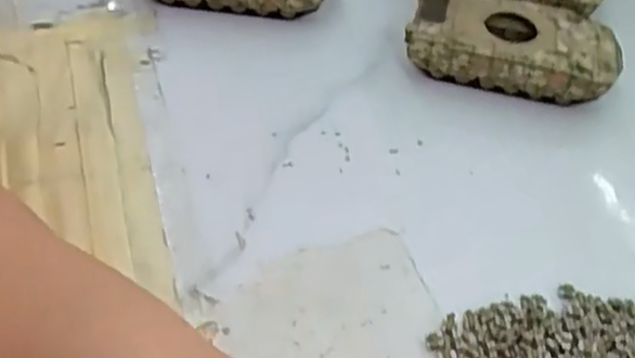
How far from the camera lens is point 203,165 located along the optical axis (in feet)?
1.01

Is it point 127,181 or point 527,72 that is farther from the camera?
point 527,72

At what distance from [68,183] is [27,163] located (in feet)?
0.06

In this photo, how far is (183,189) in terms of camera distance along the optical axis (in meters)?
0.30

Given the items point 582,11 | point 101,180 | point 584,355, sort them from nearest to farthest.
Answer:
point 584,355, point 101,180, point 582,11

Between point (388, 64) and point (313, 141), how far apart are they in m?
0.07

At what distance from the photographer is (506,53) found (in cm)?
33.3

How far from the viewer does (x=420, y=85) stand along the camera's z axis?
14.03 inches

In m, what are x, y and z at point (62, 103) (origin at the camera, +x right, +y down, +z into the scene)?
(-0.106, -0.032, 0.327)

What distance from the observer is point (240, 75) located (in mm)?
345

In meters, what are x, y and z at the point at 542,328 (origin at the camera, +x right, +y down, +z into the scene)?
(0.077, 0.051, 0.258)

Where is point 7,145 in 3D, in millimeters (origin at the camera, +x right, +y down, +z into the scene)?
(-120, -13, 307)

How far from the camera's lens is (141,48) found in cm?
35.7

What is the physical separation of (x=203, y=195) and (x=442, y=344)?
108 mm

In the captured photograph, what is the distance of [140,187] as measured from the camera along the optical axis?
303mm

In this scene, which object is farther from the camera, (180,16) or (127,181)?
(180,16)

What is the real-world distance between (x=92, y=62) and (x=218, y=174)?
88 mm

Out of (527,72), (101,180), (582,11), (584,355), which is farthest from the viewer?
(582,11)

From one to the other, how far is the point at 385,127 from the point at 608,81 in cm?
10.2

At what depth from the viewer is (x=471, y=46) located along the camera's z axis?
0.33 meters

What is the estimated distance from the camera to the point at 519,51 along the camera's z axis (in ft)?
1.10

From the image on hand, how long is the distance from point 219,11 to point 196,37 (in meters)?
0.02
